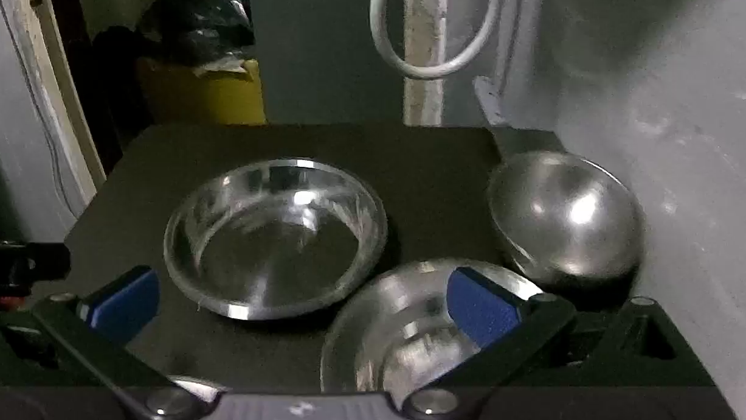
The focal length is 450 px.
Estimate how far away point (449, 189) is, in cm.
38.6
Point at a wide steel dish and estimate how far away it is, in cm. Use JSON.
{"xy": [393, 339], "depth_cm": 26.4}
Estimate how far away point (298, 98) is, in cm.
116.6
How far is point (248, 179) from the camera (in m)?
0.379
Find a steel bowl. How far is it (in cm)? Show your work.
Pixel: (278, 237)
Edge pixels: (168, 270), (383, 209)
Apparent span = √((383 - 168)² + (270 - 209)²) = 223 px
Actual span ≈ 16.3 cm
Distance from the camera = focal length · actual span / apparent span = 450 · 16.3 / 223 = 32.9 cm
